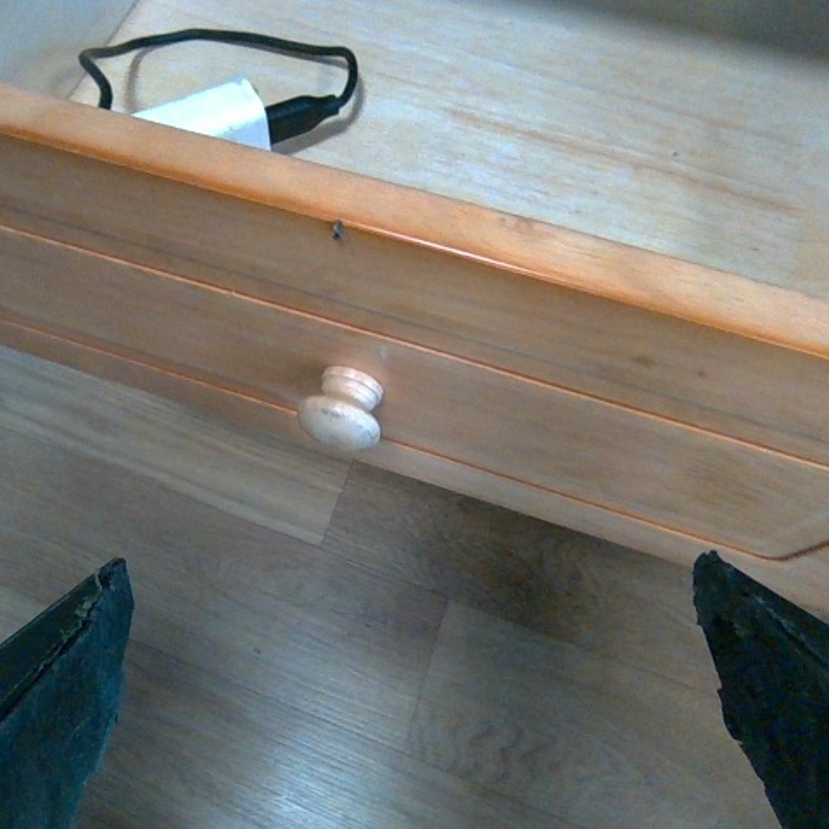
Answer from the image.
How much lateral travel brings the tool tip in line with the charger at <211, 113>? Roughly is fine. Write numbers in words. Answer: Six centimetres to the left.
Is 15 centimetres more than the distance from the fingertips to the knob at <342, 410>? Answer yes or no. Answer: Yes.
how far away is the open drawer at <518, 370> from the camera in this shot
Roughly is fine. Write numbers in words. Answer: Seventeen centimetres.
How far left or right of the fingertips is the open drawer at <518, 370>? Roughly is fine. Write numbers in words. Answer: Three centimetres to the right.
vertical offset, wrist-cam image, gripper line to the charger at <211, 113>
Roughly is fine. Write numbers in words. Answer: Four centimetres up.
